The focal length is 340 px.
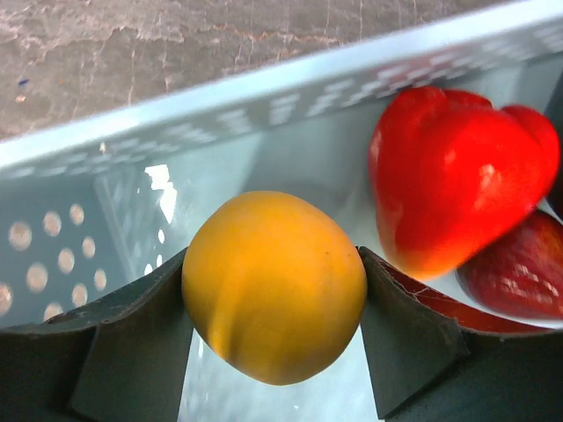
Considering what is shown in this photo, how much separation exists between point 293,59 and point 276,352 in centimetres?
12.3

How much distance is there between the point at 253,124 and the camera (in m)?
0.130

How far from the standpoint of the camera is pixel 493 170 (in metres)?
0.104

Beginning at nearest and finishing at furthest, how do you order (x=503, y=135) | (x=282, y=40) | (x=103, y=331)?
1. (x=103, y=331)
2. (x=503, y=135)
3. (x=282, y=40)

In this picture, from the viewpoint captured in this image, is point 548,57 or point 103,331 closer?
point 103,331

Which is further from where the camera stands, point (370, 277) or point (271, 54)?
point (271, 54)

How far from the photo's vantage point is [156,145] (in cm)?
11.8

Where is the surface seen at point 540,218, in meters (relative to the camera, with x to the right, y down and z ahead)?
(0.109, 0.003, 0.143)

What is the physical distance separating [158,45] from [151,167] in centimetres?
5.4

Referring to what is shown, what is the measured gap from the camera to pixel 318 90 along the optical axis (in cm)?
9.5

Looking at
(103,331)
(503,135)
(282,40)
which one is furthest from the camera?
(282,40)

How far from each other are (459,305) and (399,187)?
49 millimetres

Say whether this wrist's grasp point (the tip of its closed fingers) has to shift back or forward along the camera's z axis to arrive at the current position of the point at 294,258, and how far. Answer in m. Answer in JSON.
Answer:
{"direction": "back", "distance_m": 0.047}

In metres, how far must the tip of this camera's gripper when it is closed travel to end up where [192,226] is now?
0.045

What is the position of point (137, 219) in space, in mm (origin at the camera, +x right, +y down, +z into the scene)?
(-68, 3, 163)

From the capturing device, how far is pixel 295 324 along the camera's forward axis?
10.1cm

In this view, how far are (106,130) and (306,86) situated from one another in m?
0.048

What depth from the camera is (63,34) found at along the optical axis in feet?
0.485

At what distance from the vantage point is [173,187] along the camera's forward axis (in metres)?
0.160

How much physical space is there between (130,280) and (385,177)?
12.6 cm

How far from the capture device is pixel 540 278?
0.136 m

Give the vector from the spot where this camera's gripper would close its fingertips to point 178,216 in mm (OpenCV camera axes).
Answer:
(-47, -15, 14)

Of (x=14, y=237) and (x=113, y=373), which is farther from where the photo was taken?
(x=14, y=237)

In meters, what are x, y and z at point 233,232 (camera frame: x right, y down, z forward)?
(-0.015, 0.006, 0.106)

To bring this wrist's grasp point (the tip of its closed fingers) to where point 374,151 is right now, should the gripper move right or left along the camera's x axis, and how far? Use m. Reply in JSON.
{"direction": "right", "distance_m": 0.039}

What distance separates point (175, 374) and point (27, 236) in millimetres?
65

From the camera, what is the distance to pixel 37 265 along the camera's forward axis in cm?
11.1
